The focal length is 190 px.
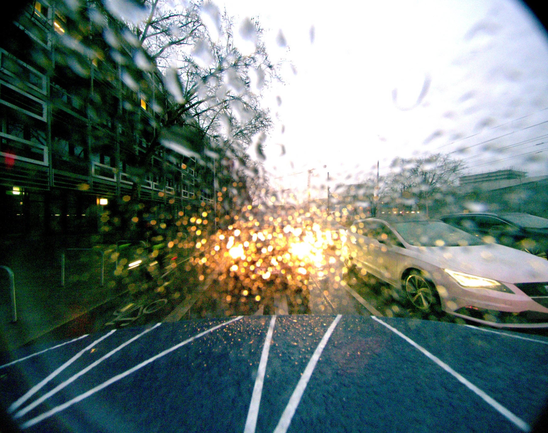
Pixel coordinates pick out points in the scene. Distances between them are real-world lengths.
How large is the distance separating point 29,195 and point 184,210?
18867 millimetres

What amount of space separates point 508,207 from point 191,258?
5137 cm

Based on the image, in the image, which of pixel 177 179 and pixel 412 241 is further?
pixel 177 179

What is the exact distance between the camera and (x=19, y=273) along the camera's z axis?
227 inches

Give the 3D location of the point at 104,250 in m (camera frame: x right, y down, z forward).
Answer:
(-8.29, 1.57, 9.36)

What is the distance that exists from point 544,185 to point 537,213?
14.4 feet

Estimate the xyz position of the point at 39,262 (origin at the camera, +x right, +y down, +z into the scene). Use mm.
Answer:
(-8617, 1597, 7025)

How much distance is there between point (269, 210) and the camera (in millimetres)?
5459

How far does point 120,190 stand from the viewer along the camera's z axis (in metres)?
16.3

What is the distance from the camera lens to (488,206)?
3694 centimetres

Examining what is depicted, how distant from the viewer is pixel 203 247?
11.1 meters

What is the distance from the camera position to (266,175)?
62989 millimetres

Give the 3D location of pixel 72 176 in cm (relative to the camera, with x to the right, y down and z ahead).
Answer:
(-1300, -269, 1235)

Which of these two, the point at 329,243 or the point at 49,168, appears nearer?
the point at 329,243

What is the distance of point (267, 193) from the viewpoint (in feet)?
202

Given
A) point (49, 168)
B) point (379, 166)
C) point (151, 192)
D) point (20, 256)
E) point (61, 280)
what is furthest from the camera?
point (151, 192)

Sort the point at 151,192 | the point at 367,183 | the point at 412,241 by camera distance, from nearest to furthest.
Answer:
1. the point at 412,241
2. the point at 151,192
3. the point at 367,183

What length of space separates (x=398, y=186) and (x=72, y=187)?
80.7 metres

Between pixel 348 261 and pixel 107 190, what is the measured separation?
18.6 meters

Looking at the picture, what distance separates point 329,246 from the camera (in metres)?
9.75

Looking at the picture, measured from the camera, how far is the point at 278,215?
18.3ft

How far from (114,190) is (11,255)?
901 cm

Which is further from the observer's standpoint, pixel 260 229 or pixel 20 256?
pixel 20 256
